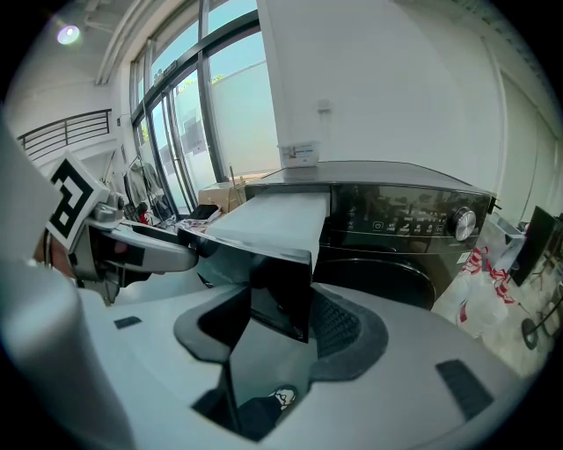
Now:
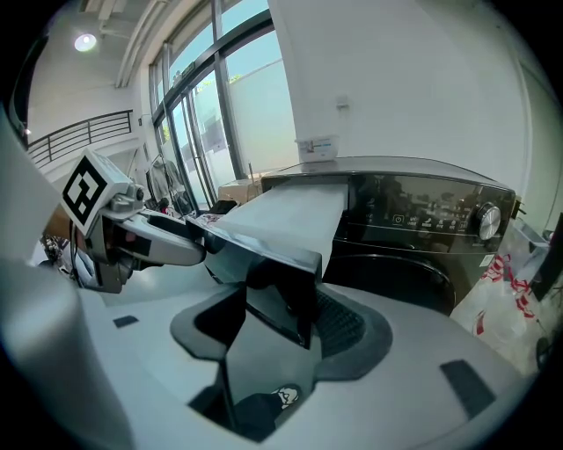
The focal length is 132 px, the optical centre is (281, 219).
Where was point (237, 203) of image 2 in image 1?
[218, 207]
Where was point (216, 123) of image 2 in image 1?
[197, 124]
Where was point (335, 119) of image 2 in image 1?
[316, 123]
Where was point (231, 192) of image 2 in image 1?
[212, 195]
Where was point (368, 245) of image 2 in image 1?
[349, 250]
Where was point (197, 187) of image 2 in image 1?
[176, 191]
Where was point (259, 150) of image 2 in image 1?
[241, 153]
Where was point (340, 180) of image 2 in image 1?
[323, 189]
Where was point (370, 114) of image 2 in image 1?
[351, 119]
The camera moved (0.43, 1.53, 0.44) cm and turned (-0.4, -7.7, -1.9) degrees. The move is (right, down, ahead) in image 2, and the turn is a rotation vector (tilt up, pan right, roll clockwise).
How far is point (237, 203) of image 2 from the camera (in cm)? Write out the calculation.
Same point in image 1: (218, 207)
Lens distortion: small
With the camera's turn undone = (218, 207) rotated by (0.4, 7.7, 1.9) degrees = (239, 205)
Disparity in x = 239 - 237 = 2 px, too small to triangulate
Depth ~ 121.9 cm
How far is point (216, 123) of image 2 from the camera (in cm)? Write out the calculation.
Same point in image 1: (197, 124)
Lens distortion: too large to triangulate
Depth ~ 149.6 cm
